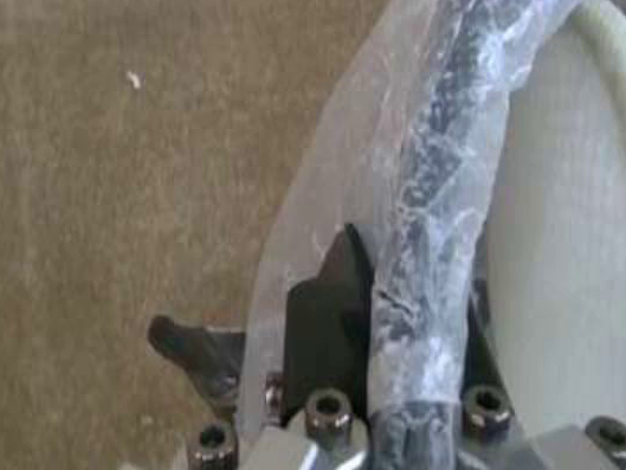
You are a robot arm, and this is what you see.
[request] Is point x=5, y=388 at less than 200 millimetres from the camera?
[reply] No
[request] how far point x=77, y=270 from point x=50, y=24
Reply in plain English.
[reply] Roughly 195 millimetres.
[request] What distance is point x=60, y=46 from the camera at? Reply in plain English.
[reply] 490 millimetres from the camera.
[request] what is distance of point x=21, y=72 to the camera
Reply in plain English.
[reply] Approximately 474 millimetres.
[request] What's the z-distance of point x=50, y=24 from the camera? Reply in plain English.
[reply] I'd estimate 501 millimetres.
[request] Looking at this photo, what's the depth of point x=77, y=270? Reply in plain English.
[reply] The camera is 398 millimetres from point x=77, y=270.
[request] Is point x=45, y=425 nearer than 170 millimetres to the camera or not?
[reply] No
